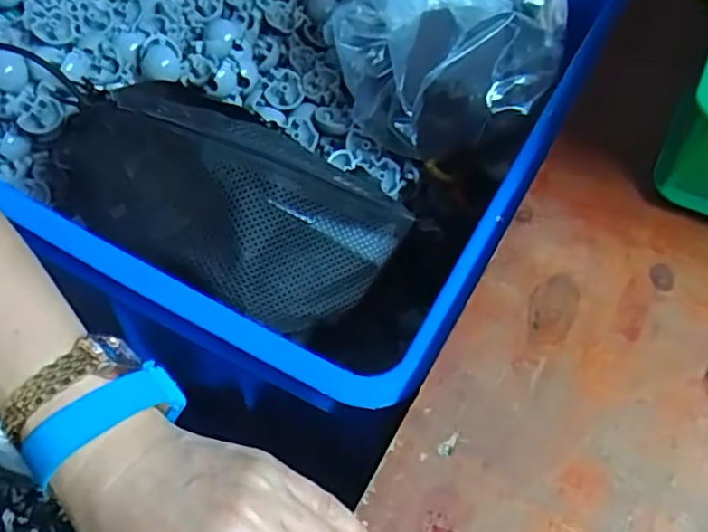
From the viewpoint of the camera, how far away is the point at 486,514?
1.043 ft

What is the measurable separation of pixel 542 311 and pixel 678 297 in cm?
9.2

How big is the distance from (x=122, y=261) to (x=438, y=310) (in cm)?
20.2

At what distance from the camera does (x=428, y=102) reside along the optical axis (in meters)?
0.523

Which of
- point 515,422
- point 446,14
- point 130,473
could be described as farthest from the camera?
point 446,14

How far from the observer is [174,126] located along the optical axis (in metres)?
0.436

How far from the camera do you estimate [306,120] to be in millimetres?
587

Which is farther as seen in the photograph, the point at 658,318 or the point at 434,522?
the point at 658,318

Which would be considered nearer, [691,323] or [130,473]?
[130,473]

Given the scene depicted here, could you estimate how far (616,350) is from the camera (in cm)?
37.3

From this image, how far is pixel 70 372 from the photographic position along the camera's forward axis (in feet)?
0.938

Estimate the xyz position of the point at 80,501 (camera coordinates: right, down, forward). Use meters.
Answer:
(-0.112, 0.097, 0.261)

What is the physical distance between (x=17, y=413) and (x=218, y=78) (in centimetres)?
39.3

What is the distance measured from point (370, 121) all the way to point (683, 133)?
0.278 m

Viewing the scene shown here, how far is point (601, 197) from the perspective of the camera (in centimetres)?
43.7

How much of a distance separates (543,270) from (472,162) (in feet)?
0.645

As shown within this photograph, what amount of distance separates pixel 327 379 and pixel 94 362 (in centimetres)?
13.0

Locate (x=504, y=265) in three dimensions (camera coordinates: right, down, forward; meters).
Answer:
(0.096, 0.000, 0.405)

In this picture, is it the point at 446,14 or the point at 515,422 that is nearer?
the point at 515,422

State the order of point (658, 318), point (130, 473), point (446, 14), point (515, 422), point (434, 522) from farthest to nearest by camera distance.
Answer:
point (446, 14) → point (658, 318) → point (515, 422) → point (434, 522) → point (130, 473)

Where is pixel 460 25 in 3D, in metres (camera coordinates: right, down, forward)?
(0.086, -0.193, 0.508)

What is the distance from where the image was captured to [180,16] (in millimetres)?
657

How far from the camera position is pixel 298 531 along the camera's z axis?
26.0 cm
